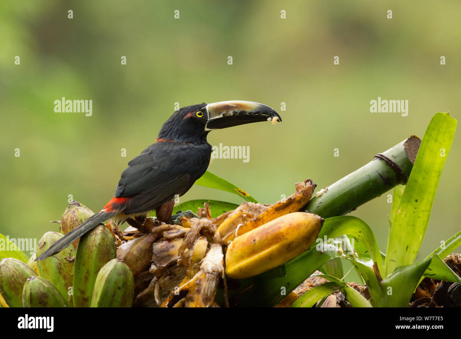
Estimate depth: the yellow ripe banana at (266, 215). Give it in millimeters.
746 millimeters
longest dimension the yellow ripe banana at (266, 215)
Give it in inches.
5.2 inches
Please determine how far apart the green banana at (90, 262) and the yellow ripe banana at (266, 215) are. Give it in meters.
0.206 meters
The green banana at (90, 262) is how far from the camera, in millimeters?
728 millimeters
